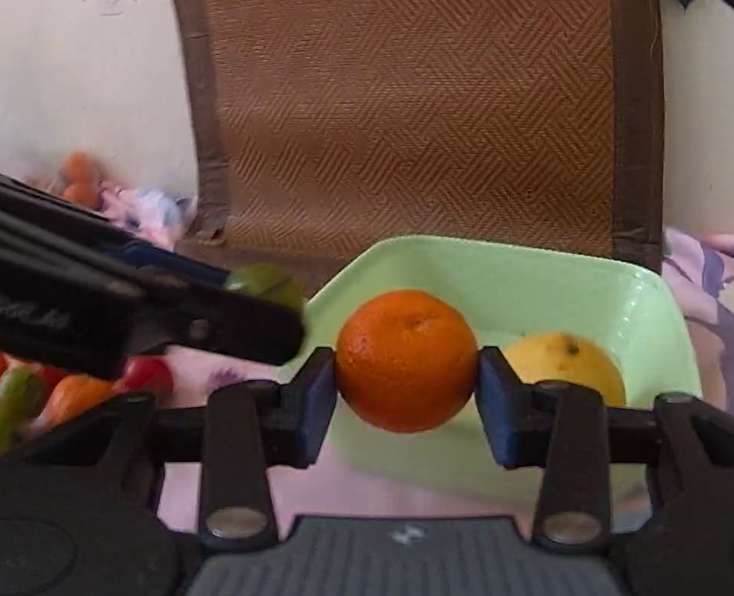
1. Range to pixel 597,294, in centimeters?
31.3 centimeters
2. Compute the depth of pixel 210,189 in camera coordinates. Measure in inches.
19.6 inches
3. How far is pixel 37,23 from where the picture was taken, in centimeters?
51.0 centimeters
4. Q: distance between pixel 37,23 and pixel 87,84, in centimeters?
11.5 centimeters
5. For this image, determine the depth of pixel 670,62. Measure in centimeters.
32.7 centimeters
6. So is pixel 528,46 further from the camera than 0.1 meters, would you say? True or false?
true
